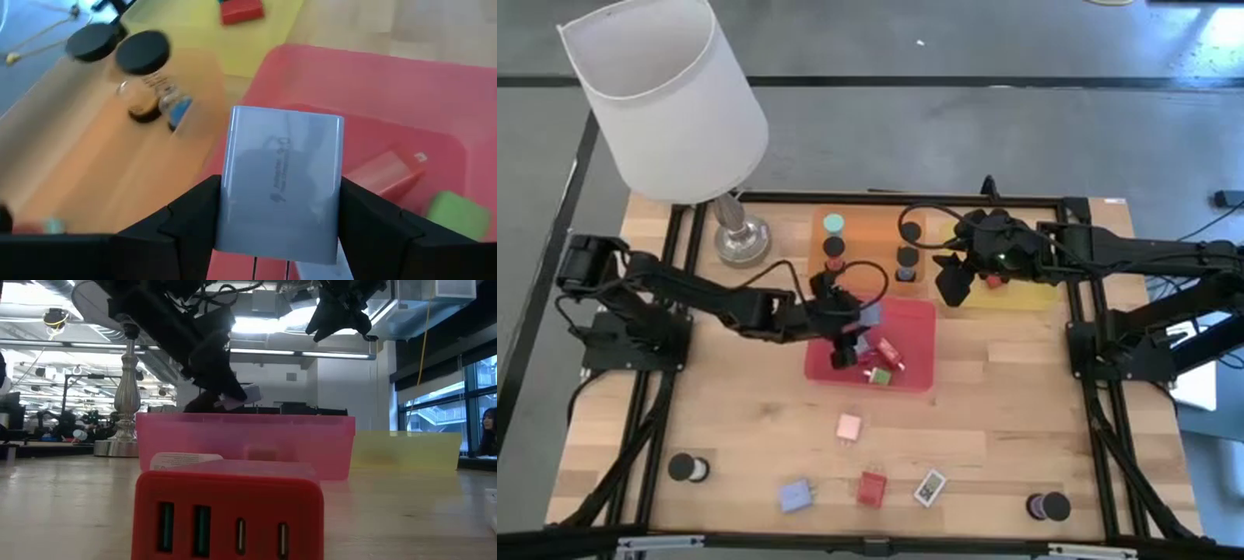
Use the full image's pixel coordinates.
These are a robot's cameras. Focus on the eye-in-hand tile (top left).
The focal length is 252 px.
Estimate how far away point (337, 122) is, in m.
0.095
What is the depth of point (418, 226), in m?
0.063
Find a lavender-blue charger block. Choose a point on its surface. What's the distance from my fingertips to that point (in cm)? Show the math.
Where the fingertips would meet: pixel (274, 186), depth ≈ 11.0 cm
Lavender-blue charger block: pixel (281, 185), depth ≈ 9.1 cm
Ahead = object depth − fingertip depth = 9.1 − 11.0 = -1.9 cm
Right of the fingertips ≈ 0.1 cm
Down from the fingertips ≈ -0.4 cm
Total distance = √(ahead² + right² + down²) = √((-1.9)² + 0.1² + (-0.4)²) = 1.9 cm
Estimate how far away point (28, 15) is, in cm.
50.1
